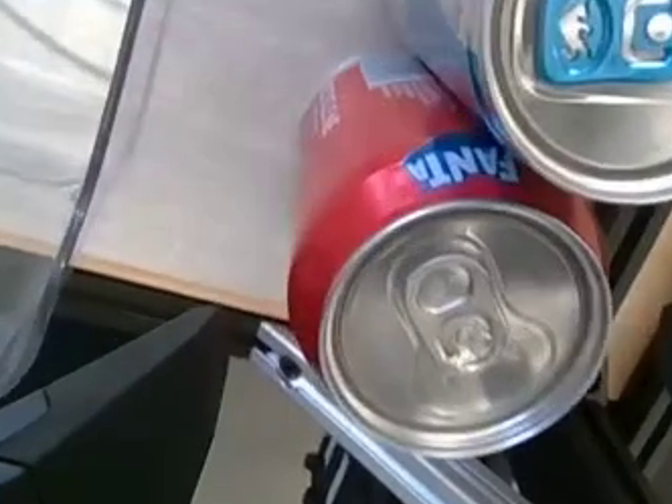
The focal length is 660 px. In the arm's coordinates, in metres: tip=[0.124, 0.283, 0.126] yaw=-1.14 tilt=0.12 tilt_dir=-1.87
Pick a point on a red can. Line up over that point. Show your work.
Red can: pixel (448, 330)
Going straight down, the gripper lands at: (441, 293)
Gap right in the image: about 0.002 m
Gap up in the image: about -0.008 m
Image right, in the arm's axes = (cos(yaw), sin(yaw)) = (cos(-1.14), sin(-1.14)) = (0.418, -0.909)
Image up, in the arm's axes = (-sin(yaw), cos(yaw)) = (0.909, 0.418)
Move = gap right * image right + gap up * image up = 0.002 * (0.418, -0.909) + (-0.008) * (0.909, 0.418) = (-0.006, -0.005) m
New position = tip + move = (0.124, 0.283) + (-0.006, -0.005) = (0.118, 0.278) m
Length of the move = sqrt((-0.006)^2 + (-0.005)^2) = 0.008 m
Lined up before the move (within 0.02 m)? 0.008 < 0.02, so yes
